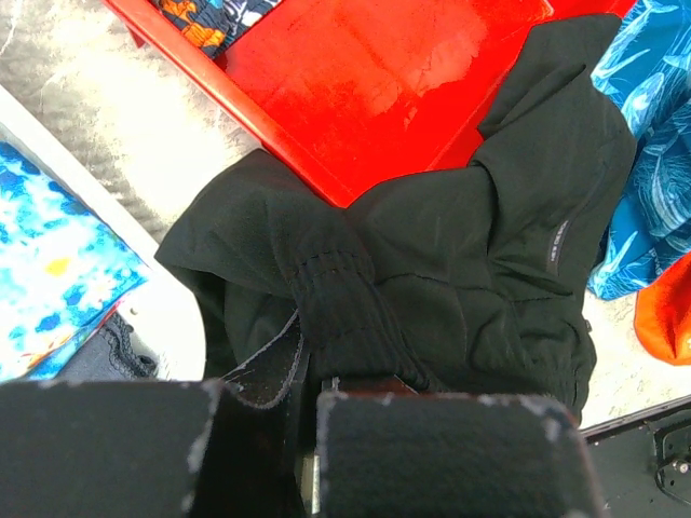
What distance separates the point at (512,123) from the camera? Give it in centimetres. Roughly is fine.
The camera sees the point at (512,123) at a depth of 25 cm.
If I'm looking through this camera, how far away is the red tray at pixel (356,76)? Give it in centimetres. Roughly is fine. Answer "N/A" if you can't see it.
Seen from the camera, the red tray at pixel (356,76) lies at a depth of 31 cm.
What depth does the camera see the point at (665,127) at? Give it in centimetres. Roughly is fine.
The photo places the point at (665,127) at a depth of 35 cm.
